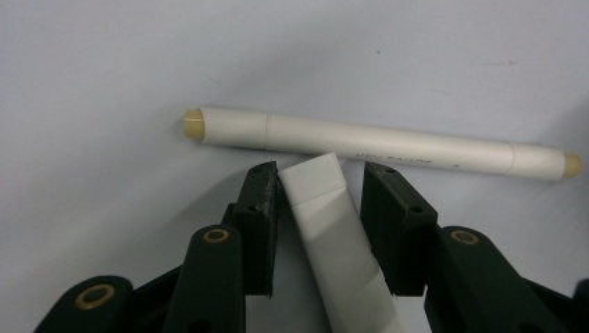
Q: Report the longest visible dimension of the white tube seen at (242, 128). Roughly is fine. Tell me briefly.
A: 0.15 metres, roughly.
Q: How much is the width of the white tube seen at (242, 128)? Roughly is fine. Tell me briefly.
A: Best guess: 0.01 metres.
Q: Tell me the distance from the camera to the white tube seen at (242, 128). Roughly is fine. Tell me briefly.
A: I'd estimate 0.11 metres.
